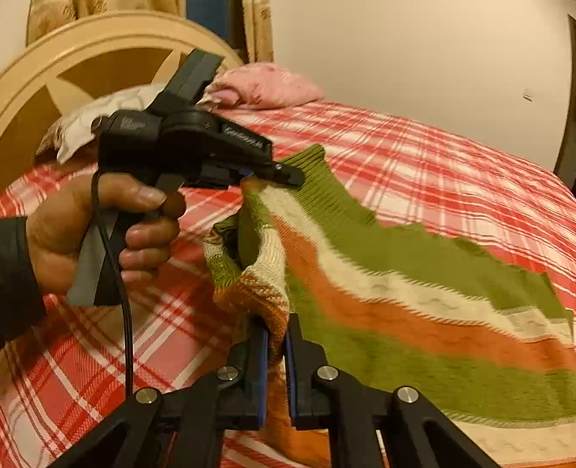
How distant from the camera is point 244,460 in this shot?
0.110m

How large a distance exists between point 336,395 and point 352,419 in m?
0.012

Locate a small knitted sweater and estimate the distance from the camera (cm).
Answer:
(420,291), 20.5 cm

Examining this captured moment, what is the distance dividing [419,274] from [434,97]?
189.8cm

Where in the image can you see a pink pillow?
(266,86)

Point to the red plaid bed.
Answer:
(463, 163)

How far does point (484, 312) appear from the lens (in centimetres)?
18.0

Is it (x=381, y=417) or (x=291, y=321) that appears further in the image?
(x=291, y=321)

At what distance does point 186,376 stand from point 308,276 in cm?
12.4

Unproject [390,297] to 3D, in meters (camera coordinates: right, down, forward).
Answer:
(0.086, 0.052, 0.203)

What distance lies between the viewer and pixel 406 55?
4.544 ft

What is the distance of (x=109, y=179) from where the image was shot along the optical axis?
0.129 meters

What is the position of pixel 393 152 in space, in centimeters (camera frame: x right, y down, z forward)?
(25.3, -19.7, 57.2)

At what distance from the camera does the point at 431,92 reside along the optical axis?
58.57 inches

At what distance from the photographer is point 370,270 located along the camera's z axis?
0.236m

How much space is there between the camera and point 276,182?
22.6 cm

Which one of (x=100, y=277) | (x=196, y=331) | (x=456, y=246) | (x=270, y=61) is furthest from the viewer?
(x=270, y=61)

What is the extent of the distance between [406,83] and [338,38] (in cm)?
56.6

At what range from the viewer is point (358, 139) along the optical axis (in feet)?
2.075

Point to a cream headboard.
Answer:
(14,99)

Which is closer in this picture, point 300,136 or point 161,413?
point 161,413
